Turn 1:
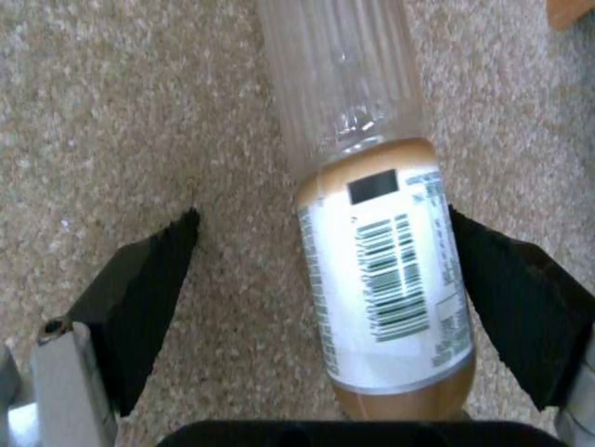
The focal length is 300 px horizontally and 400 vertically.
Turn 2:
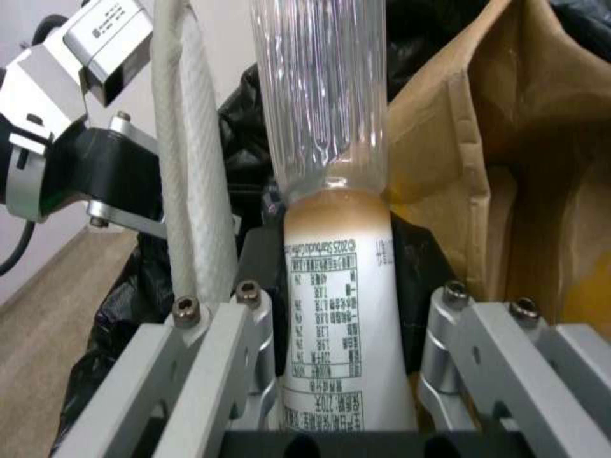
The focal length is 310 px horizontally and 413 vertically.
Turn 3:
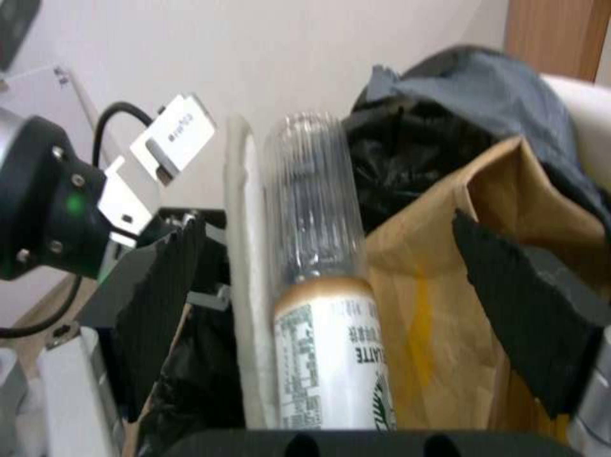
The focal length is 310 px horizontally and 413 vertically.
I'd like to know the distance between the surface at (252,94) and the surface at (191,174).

approximately 288 millimetres

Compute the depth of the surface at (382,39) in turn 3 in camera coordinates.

approximately 594 millimetres

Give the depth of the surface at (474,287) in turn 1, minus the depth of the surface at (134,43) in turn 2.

-70 millimetres

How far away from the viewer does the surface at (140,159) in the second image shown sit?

approximately 165 millimetres

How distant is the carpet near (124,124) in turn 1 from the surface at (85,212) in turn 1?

approximately 28 millimetres

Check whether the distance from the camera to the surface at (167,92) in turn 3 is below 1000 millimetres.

yep

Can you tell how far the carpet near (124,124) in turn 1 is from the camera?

approximately 114 millimetres

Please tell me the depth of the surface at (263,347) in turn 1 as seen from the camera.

approximately 122 millimetres

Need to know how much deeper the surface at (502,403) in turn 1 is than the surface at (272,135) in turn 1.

approximately 26 millimetres

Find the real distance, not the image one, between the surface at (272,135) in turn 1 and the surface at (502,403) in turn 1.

approximately 158 millimetres

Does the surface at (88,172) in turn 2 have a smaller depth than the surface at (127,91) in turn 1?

nope

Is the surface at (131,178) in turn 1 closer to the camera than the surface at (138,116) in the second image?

yep

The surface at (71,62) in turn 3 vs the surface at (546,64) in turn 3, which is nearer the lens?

the surface at (546,64) in turn 3

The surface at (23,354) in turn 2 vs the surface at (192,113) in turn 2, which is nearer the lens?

the surface at (192,113) in turn 2

